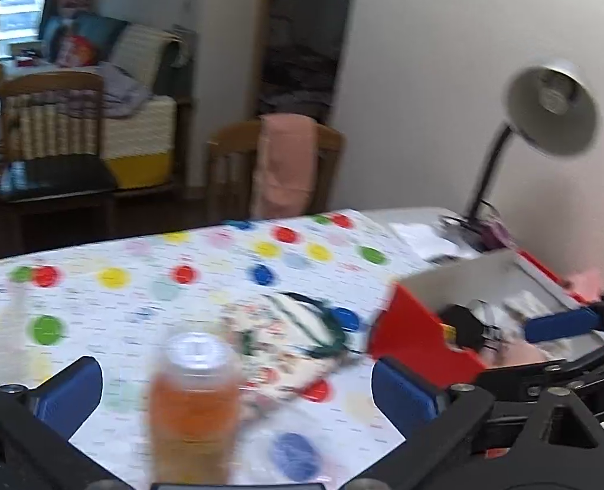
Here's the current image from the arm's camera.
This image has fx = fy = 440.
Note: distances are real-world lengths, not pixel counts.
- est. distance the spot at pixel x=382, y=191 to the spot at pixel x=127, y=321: 85.2 centimetres.
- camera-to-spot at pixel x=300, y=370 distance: 43.9 centimetres.
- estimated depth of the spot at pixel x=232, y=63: 202.1 centimetres.
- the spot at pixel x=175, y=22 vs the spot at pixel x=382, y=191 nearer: The spot at pixel x=382, y=191.
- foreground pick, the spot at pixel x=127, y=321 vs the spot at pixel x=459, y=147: The spot at pixel x=127, y=321.
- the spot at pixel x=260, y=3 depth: 192.3 centimetres.
